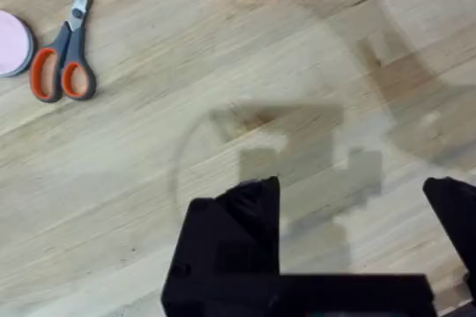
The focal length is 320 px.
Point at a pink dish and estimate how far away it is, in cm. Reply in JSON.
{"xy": [13, 44], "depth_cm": 40.6}
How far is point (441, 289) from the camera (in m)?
0.460
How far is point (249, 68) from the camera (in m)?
0.428
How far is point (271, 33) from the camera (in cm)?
42.8
